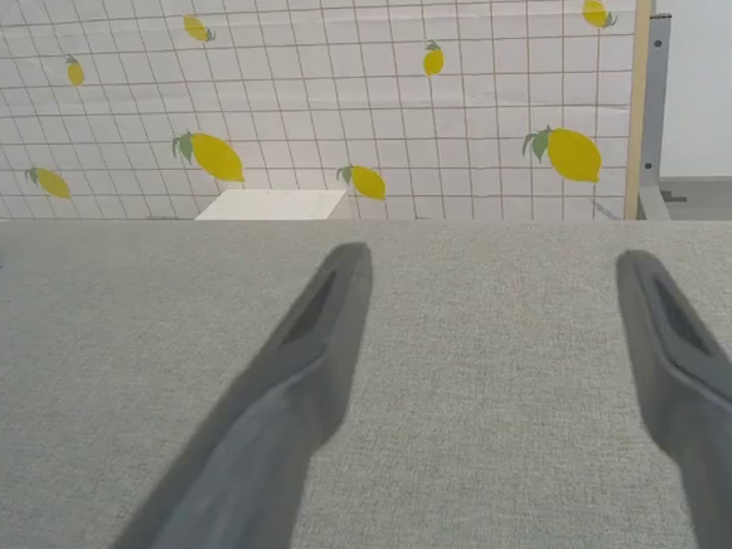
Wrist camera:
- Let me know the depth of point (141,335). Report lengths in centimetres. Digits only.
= 37.6
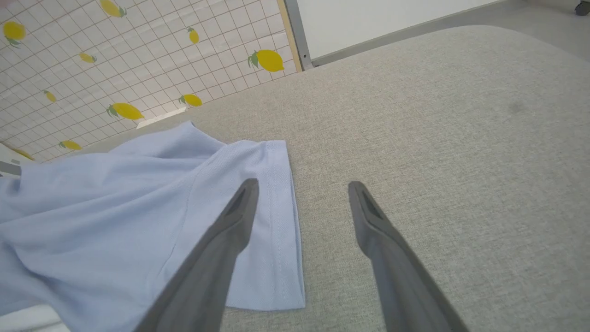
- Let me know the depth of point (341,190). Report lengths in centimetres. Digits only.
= 18.4
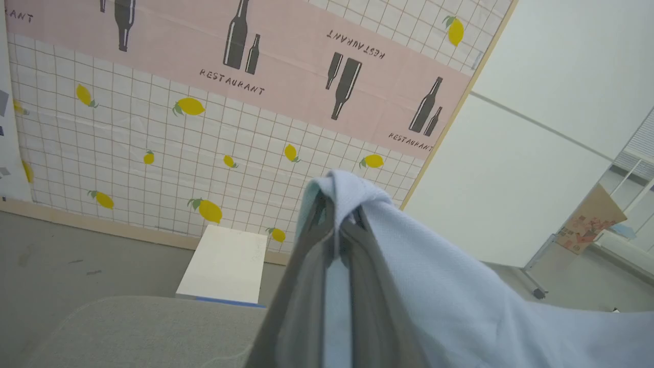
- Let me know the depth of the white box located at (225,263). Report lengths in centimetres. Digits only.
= 74.8
